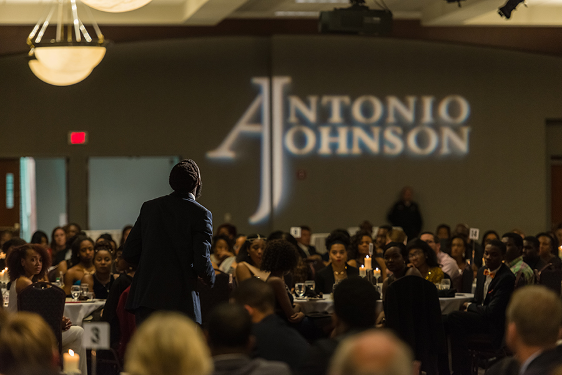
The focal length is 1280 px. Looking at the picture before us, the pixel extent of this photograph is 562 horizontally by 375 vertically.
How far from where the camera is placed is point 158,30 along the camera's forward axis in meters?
22.0

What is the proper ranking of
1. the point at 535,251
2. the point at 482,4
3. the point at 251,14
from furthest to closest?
the point at 251,14, the point at 482,4, the point at 535,251

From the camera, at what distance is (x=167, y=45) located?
73.4 ft

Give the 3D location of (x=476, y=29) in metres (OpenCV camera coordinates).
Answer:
(3.54, -2.88, 23.23)

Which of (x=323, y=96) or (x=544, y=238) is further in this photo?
(x=323, y=96)

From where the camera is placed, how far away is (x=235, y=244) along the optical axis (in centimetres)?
1699

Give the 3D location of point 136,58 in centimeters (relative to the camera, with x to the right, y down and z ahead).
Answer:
(-251, -225, 2224)

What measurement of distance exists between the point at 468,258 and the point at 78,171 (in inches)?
355

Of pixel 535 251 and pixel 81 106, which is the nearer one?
pixel 535 251

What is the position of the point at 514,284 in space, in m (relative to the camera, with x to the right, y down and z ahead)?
(1.84, 0.76, 10.05)

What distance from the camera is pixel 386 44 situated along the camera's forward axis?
23075mm

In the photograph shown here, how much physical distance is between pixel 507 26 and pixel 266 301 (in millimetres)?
18308

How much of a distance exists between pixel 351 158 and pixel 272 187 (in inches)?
60.4

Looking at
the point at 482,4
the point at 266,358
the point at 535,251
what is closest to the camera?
the point at 266,358

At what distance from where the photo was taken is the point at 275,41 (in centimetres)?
2240

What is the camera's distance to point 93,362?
355 inches

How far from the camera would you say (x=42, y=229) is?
22478 mm

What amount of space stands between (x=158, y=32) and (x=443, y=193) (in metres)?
5.94

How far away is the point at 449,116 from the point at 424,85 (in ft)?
2.41

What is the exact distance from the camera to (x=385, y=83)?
23036 millimetres

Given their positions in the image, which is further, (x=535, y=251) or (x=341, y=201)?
(x=341, y=201)

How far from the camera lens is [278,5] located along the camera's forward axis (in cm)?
2071

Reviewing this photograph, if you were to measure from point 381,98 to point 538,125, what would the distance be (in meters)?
3.09
